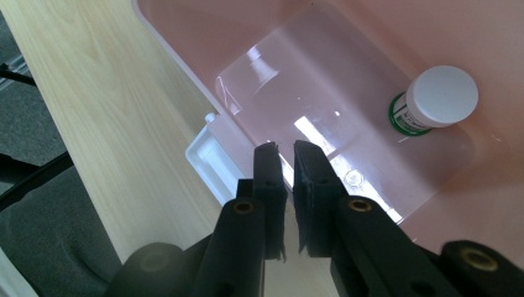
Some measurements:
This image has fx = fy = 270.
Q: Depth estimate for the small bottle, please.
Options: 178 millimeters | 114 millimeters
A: 178 millimeters
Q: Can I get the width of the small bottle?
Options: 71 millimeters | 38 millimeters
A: 38 millimeters
